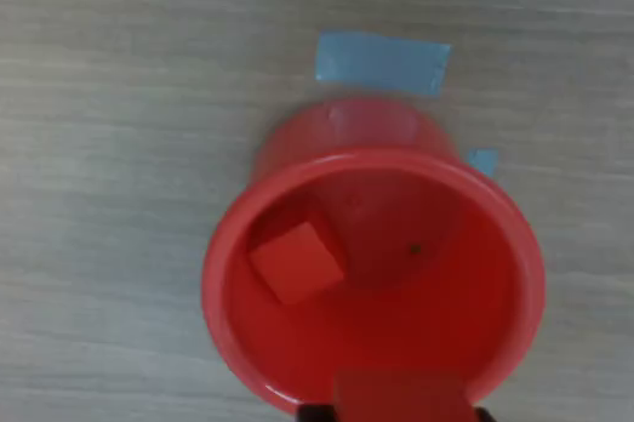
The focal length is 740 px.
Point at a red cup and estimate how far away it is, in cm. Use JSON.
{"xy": [424, 257], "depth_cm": 27.2}
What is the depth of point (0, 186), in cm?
28.6
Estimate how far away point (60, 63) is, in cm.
26.3
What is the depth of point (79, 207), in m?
0.288
